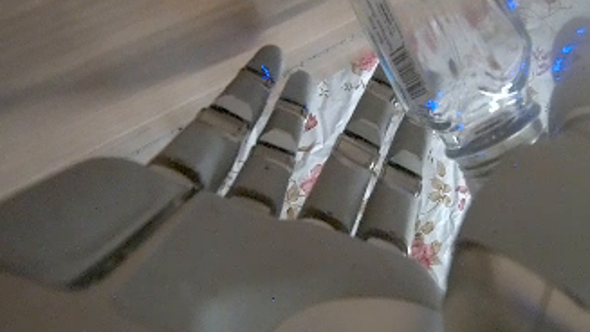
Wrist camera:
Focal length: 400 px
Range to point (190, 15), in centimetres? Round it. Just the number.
13
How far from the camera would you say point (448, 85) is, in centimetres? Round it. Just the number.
12
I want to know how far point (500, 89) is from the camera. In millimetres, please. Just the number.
112
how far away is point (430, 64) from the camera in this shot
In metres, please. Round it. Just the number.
0.12
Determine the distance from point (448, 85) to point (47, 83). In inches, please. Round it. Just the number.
4
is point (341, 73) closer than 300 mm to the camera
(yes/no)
No
